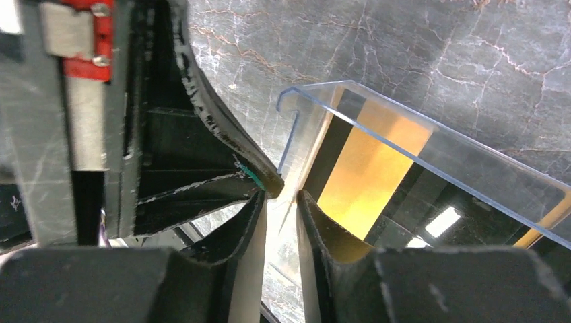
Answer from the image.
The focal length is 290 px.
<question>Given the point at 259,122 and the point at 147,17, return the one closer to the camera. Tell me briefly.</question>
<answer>The point at 147,17, it seems.</answer>
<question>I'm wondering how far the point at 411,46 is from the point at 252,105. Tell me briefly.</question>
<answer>Roughly 112 millimetres in a straight line.</answer>
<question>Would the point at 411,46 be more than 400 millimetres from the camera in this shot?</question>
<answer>No.</answer>
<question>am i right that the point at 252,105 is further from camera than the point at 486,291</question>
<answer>Yes.</answer>
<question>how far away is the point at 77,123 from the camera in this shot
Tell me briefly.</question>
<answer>Close to 67 millimetres.</answer>
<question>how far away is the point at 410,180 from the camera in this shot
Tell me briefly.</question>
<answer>Looks like 164 millimetres.</answer>
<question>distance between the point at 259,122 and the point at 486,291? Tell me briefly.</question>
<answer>Best guess: 193 millimetres.</answer>
